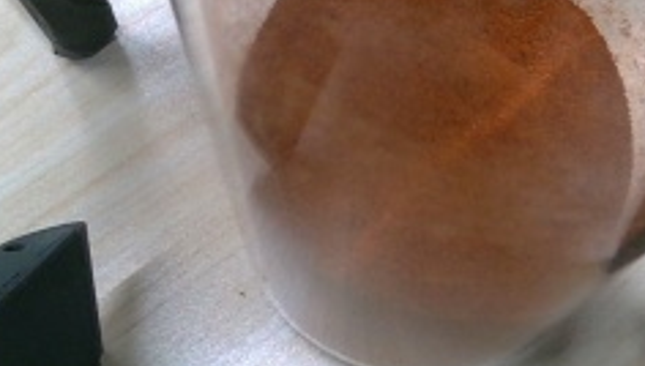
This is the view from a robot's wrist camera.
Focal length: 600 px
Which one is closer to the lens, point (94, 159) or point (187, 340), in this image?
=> Point (187, 340) is nearer.
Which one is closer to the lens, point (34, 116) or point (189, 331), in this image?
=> Point (189, 331) is nearer.
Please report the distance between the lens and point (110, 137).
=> The depth is 13.7 cm.
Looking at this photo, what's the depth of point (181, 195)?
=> It's 13.0 cm away.
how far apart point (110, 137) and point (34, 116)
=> Around 2.0 cm, point to point.
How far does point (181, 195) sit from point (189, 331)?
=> Estimated: 3.1 cm.
